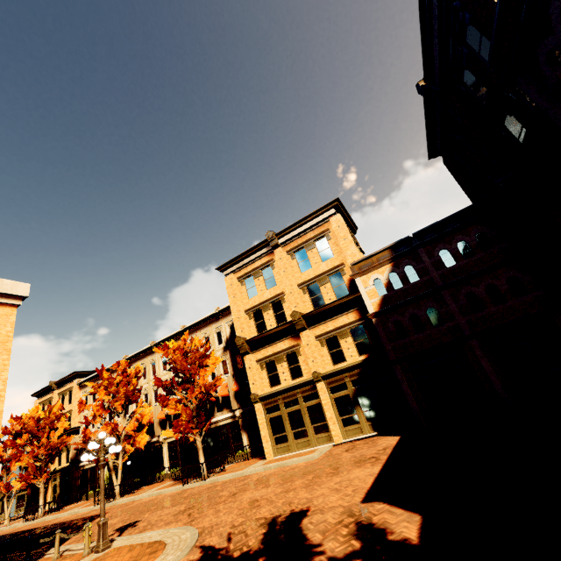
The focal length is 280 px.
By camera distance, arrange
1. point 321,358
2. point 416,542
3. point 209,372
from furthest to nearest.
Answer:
point 209,372 → point 321,358 → point 416,542

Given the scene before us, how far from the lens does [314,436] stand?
17688mm

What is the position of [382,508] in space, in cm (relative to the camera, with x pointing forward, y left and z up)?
(654, -238, -533)

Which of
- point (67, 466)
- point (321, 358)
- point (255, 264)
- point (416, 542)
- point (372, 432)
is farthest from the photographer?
point (67, 466)

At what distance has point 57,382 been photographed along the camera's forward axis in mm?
39781

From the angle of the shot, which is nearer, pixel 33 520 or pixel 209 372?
pixel 209 372

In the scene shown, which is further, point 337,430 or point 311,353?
point 311,353

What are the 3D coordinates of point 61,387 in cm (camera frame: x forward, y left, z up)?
(3981, 3104, -1524)

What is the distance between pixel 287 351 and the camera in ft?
65.1

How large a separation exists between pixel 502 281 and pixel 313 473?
13.1 metres

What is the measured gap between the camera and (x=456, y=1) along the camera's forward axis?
1007 cm

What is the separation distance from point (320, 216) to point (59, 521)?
3059cm

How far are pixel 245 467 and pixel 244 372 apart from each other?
8.48m

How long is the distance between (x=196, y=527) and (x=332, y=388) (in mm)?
10473

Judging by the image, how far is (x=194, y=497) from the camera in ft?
48.0

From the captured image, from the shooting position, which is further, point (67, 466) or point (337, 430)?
point (67, 466)

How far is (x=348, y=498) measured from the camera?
7855 millimetres

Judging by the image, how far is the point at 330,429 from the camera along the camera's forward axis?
55.7 ft

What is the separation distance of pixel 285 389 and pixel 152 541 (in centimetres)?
1071

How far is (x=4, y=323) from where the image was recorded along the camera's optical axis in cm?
1134

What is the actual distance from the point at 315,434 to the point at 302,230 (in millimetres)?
14114

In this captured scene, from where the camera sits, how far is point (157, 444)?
2881 cm

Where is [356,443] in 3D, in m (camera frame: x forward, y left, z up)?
(15.55, -4.20, -9.06)
